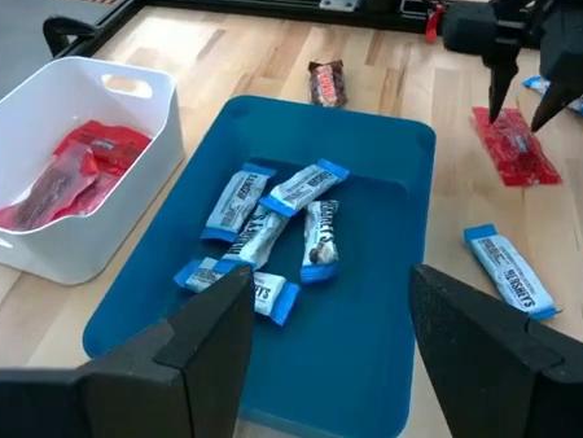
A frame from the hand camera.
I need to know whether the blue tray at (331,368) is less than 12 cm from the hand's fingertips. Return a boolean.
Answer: False
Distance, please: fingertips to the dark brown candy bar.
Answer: 40.2 cm
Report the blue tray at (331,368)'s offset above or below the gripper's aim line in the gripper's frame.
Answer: 14.7 cm down
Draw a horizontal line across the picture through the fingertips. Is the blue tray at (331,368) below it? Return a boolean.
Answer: True
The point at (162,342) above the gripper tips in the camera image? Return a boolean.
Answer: False
